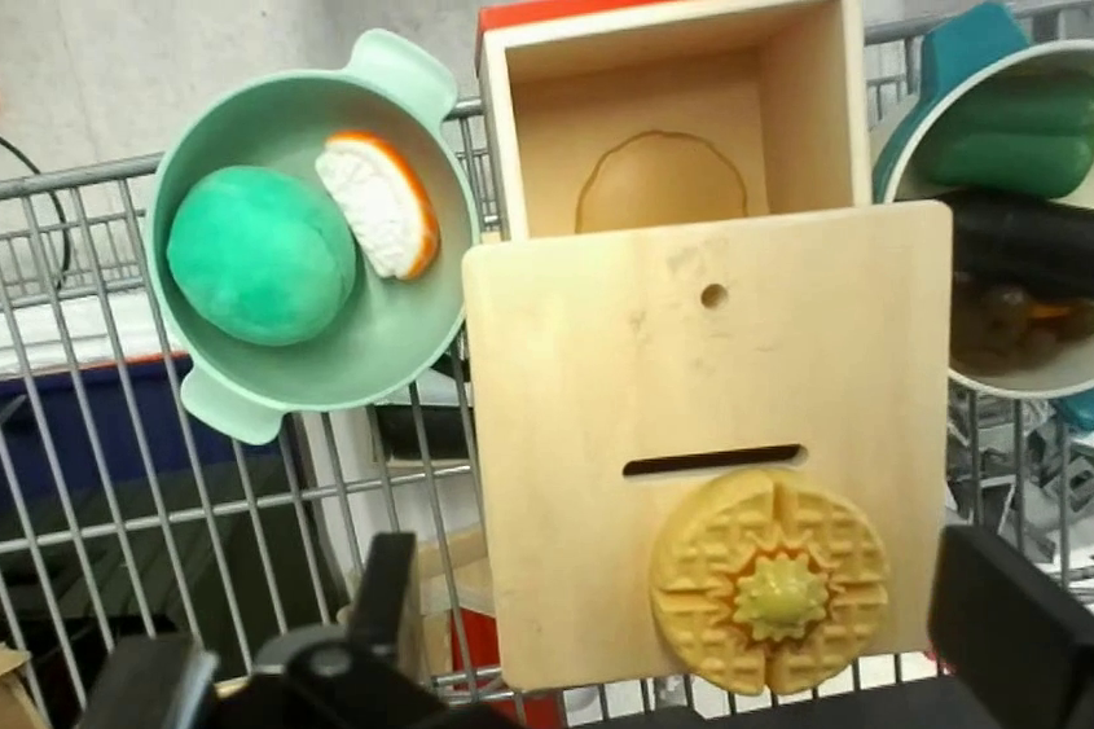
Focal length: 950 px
<question>4 cm: is the green plush ball wider than that?
[A] Yes [B] No</question>
<answer>[A] Yes</answer>
<question>How far off is the pale green bowl from whoever took this picture?
[A] 37.0 cm [B] 18.7 cm [C] 4.8 cm [D] 9.4 cm</question>
<answer>[A] 37.0 cm</answer>
<question>How far away does the green plush ball sit from the point where this was shot?
[A] 9.9 cm [B] 32.1 cm [C] 14.7 cm [D] 21.7 cm</question>
<answer>[B] 32.1 cm</answer>
<question>How far is it from the yellow round toy at column 777, row 583 over to the pale green bowl at column 403, row 330?
[A] 33.0 cm [B] 9.0 cm [C] 63.4 cm [D] 17.2 cm</question>
<answer>[D] 17.2 cm</answer>
<question>Checking: how far is the yellow round toy from my camera right now?
[A] 13.5 cm [B] 19.8 cm [C] 42.2 cm [D] 28.9 cm</question>
<answer>[D] 28.9 cm</answer>
<question>Guess how far the wooden box is from the lens.
[A] 58.9 cm [B] 29.3 cm</question>
<answer>[B] 29.3 cm</answer>
